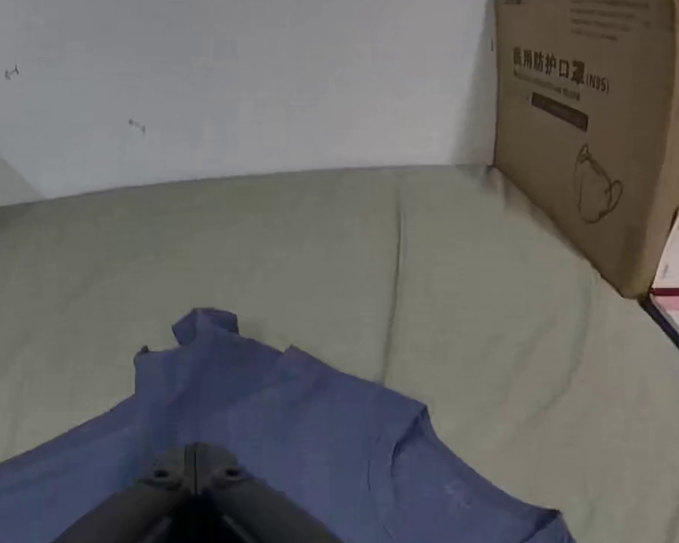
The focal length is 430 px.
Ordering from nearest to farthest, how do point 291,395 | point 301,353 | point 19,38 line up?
point 291,395, point 301,353, point 19,38

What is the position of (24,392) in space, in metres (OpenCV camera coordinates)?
(-0.368, 0.153, 0.401)

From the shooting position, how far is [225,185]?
39.32 inches

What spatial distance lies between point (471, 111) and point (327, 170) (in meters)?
0.418

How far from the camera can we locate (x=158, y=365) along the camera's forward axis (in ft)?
1.475

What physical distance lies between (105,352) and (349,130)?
80.4 centimetres

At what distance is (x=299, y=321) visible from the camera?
1.806 feet

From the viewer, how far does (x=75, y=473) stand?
0.322 metres

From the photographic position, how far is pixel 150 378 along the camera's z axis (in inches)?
16.94

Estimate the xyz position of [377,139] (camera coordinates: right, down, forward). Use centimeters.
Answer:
(10.9, -33.0, 107.2)

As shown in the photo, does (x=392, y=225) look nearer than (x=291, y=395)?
No

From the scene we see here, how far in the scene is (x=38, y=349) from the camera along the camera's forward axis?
471 mm

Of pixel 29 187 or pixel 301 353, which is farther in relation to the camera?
pixel 29 187

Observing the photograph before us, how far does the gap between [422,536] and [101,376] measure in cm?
39.0

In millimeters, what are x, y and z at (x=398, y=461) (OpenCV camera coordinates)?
(63, 169, 371)

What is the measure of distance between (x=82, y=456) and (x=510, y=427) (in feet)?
1.407

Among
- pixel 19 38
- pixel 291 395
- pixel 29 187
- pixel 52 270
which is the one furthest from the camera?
pixel 29 187

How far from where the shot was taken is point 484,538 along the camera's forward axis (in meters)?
0.309

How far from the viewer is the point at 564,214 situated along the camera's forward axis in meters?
0.799

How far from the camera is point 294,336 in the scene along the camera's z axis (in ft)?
1.715

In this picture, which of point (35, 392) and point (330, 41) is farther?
point (330, 41)

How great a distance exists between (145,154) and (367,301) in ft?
2.503

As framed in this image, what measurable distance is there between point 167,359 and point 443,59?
0.943 m
